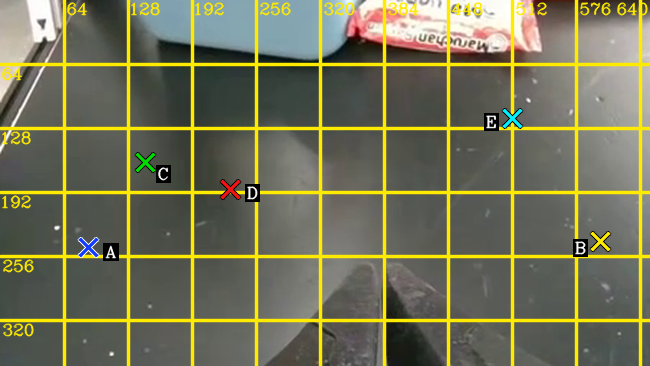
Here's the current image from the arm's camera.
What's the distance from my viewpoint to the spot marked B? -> It's 24.9 cm away.
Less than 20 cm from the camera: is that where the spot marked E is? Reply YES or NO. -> NO.
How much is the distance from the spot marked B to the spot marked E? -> It's about 10.2 cm.
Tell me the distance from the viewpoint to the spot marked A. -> The spot marked A sits about 28.4 cm away.
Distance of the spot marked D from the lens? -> About 30.1 cm from the camera.
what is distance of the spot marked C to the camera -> The depth is 32.4 cm.
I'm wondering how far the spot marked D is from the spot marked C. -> Best guess: 6.9 cm.
